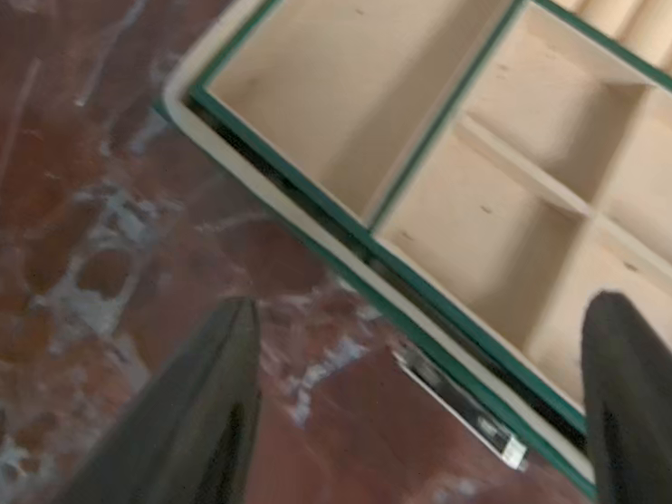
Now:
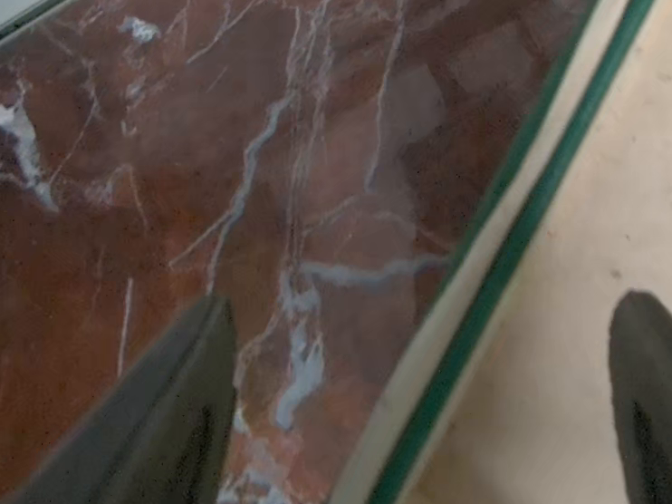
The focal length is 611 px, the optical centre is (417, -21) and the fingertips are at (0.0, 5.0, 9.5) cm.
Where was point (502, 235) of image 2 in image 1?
out of view
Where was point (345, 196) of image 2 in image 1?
[208, 17]
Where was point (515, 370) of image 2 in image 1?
[296, 44]
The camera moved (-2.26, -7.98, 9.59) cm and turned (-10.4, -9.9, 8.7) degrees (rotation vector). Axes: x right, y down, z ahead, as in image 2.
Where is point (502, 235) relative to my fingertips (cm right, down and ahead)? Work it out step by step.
Same point in image 1: out of view, so can't triangulate
Depth by eye ≈ 10.2 cm
Right of the camera ≈ 1.4 cm
Down from the camera ≈ 4.0 cm
Offset = (right, down, depth) - fingertips = (1.4, 4.0, 10.2) - (0.0, 5.0, 9.5) = (1.4, -1.0, 0.7) cm
Between the fingers? maybe
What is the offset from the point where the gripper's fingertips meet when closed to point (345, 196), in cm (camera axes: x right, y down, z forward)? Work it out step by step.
Same point in image 1: (208, 17)
Lens distortion: small
Without the rotation = (208, 17) rotated by (10.4, 9.9, -8.7) degrees = (320, -71)
Disparity in y = -71 - 196 = -267 px
Pixels from centre = -71 - (-21) = -50 px
Depth = (focal length * move down - pixels from centre * move ahead) / disparity = (611 * (-7.98) - (-50) * 9.59) / (-267) = (-4875.78 - (-479.5)) / (-267) = -4396.28 / (-267) = 16.5 cm
Right of the camera ≈ -1.9 cm
Down from the camera ≈ 5.5 cm
Offset = (right, down, depth) - fingertips = (-1.9, 5.5, 16.5) - (0.0, 5.0, 9.5) = (-1.9, 0.5, 7.0) cm
Between the fingers? no
